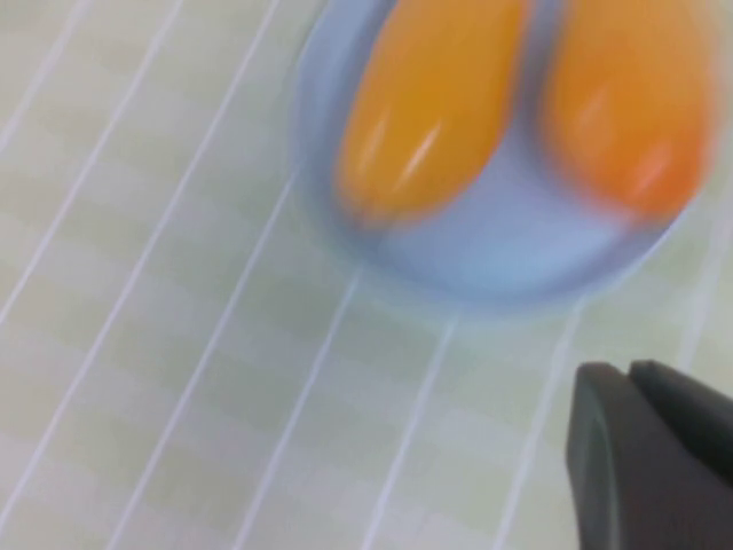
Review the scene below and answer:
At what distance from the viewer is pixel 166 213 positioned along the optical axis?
35.1 cm

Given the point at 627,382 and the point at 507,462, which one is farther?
the point at 507,462

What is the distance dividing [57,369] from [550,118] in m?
0.25

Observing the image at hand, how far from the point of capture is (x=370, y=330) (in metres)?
0.33

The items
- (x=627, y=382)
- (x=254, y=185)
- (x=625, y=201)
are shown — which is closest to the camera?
(x=627, y=382)

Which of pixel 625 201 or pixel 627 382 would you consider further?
pixel 625 201

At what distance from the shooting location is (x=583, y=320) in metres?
0.32

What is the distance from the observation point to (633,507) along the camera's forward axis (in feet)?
0.25

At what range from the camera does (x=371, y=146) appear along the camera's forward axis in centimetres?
29.9

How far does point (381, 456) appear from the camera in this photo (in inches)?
12.08

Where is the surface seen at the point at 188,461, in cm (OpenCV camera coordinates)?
(-7.9, 7.6, 31.2)

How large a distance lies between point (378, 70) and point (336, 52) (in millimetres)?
51

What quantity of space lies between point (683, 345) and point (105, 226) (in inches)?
11.06

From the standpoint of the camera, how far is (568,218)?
0.33 metres

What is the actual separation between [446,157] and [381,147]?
2.8cm

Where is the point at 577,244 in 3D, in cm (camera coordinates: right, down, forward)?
(10.0, -2.1, 32.8)

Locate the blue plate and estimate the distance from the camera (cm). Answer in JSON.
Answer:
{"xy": [505, 245], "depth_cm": 33.1}

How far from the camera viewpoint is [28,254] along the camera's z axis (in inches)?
13.77
